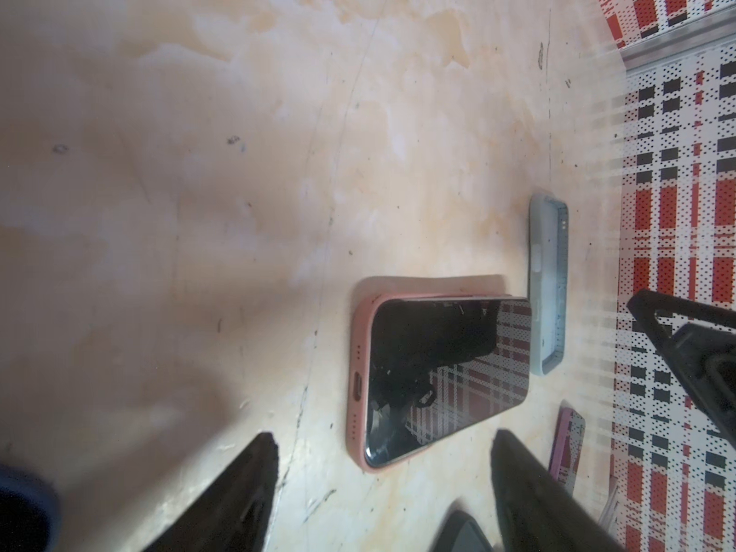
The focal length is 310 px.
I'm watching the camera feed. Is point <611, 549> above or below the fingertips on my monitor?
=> Below.
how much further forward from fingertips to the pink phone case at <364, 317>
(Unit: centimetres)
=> About 5.1 centimetres.
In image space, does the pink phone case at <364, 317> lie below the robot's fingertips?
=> No.
